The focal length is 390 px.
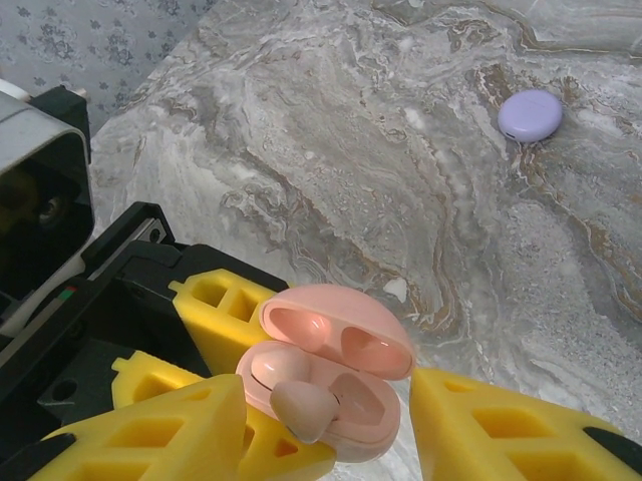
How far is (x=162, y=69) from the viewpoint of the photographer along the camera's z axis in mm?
603

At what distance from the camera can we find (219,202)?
0.439m

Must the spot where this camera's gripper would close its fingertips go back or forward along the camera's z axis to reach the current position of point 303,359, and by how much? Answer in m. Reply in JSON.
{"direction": "forward", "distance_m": 0.018}

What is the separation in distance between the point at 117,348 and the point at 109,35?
25.73 inches

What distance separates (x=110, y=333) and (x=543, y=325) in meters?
0.274

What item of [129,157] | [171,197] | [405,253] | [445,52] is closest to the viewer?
[405,253]

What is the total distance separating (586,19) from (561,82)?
0.079m

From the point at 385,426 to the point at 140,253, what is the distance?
0.316ft

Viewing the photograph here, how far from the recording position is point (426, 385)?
8.0 cm

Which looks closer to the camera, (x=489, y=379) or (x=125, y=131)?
(x=489, y=379)

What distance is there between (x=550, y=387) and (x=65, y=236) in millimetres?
289

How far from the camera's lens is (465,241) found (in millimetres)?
323

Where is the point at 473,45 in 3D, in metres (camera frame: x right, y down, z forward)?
(0.159, -0.205, 0.407)

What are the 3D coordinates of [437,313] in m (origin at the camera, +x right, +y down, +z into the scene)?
(0.090, 0.057, 0.307)

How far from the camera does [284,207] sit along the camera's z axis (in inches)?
15.90

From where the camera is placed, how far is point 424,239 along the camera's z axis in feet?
1.102

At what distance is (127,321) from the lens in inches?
5.27

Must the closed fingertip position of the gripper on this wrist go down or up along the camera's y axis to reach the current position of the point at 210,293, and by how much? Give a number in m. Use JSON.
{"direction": "up", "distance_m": 0.018}

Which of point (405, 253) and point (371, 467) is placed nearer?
point (371, 467)

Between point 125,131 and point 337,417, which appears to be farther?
point 125,131

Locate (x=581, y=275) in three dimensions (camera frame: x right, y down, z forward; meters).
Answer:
(0.189, 0.025, 0.283)

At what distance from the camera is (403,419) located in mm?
283

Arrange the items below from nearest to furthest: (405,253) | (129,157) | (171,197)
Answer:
(405,253) → (171,197) → (129,157)

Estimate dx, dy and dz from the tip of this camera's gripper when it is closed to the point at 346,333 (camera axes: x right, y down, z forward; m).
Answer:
(0.006, -0.009, 0.019)

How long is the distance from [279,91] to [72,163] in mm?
429

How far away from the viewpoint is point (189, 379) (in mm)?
107

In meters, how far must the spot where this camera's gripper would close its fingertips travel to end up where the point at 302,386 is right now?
0.011
